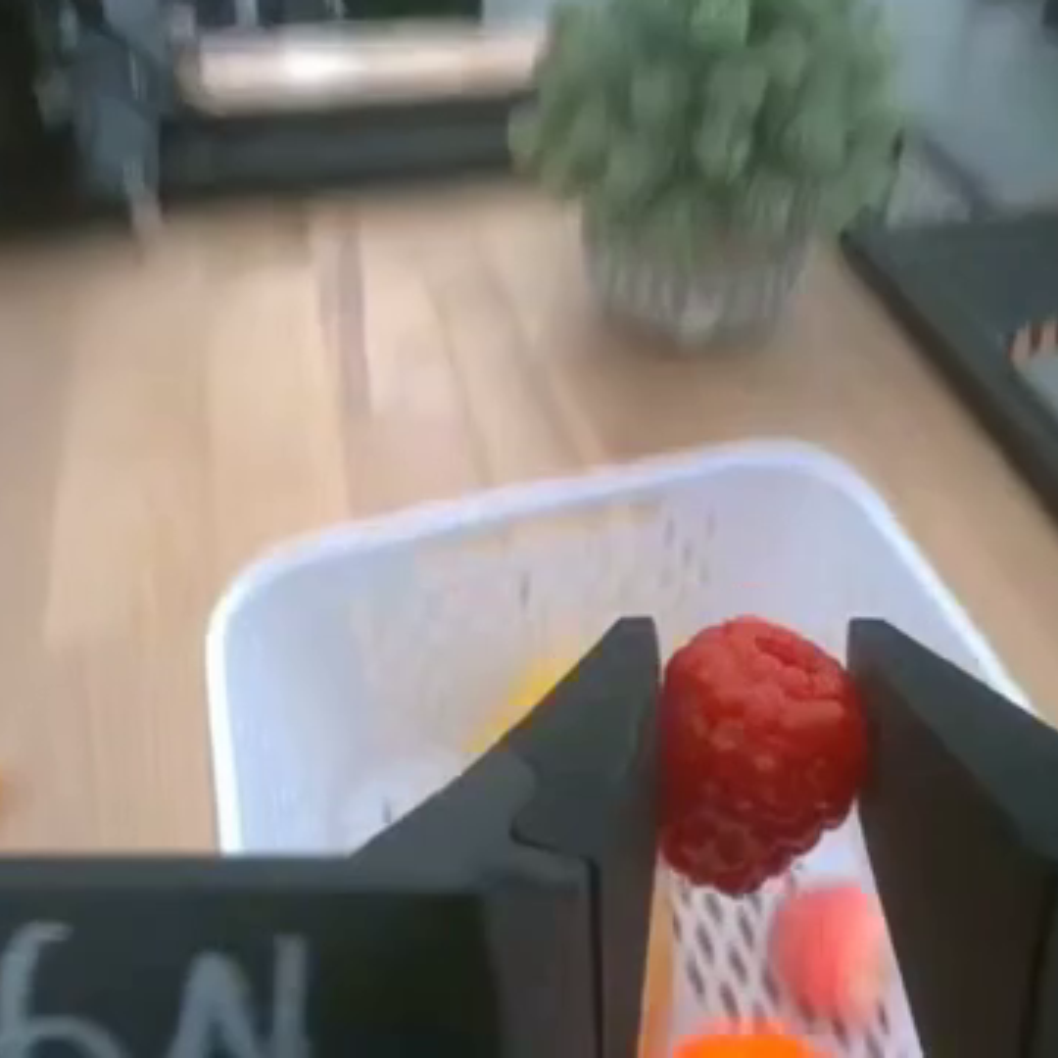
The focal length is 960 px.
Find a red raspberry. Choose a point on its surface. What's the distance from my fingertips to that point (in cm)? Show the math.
Where the fingertips would meet: at (737, 688), depth ≈ 10.9 cm
Red raspberry: at (762, 721), depth ≈ 9.3 cm
Forward = object depth - fingertip depth = 9.3 - 10.9 = -1.6 cm
Right of the fingertips ≈ 0.1 cm
Down from the fingertips ≈ 0.1 cm
Straight-line distance = √(forward² + right² + down²) = √((-1.6)² + 0.1² + 0.1²) = 1.6 cm
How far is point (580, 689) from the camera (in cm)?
8.5
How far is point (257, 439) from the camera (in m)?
0.350
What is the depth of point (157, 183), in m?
0.431
